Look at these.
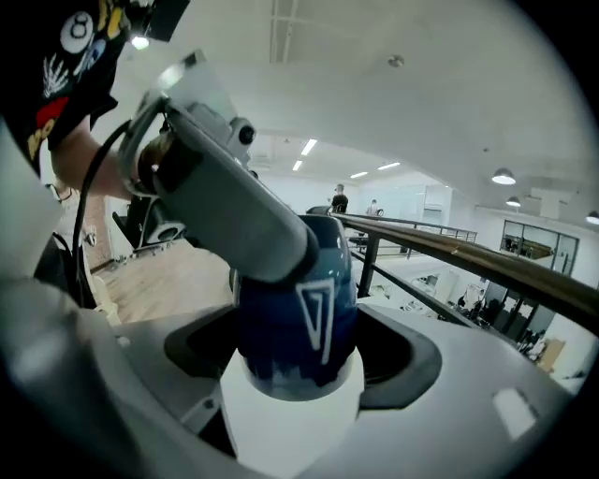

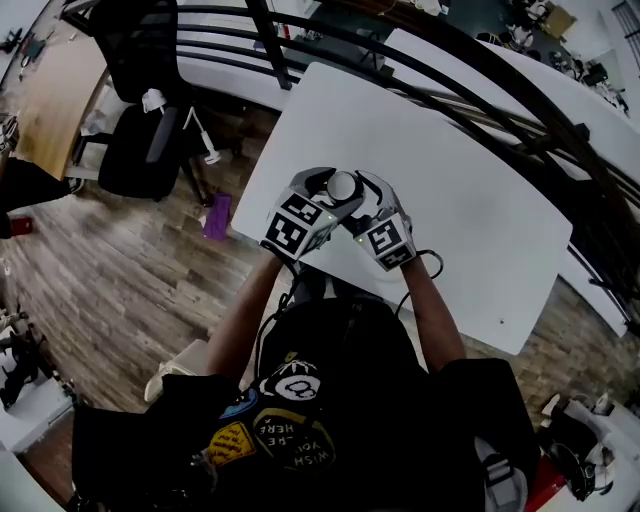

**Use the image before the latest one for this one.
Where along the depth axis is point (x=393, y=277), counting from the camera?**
about 0.573 m

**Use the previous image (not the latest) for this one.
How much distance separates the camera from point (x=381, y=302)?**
about 0.420 m

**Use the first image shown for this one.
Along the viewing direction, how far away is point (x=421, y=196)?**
about 3.949 m

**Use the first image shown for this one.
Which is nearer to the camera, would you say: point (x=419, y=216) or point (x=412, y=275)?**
point (x=412, y=275)

